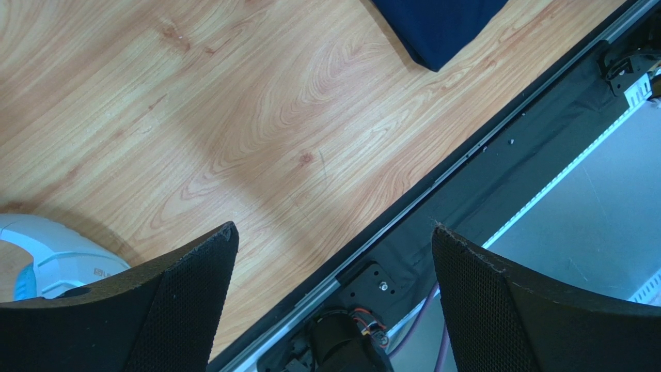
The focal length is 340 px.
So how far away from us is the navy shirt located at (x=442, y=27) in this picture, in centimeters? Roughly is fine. 37 cm
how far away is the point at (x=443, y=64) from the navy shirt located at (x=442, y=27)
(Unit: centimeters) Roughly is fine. 4 cm
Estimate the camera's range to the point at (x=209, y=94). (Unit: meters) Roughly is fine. 0.33 m
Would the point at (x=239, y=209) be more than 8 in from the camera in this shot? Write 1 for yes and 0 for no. 1
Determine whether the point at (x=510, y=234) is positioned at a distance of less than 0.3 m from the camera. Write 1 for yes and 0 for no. 0
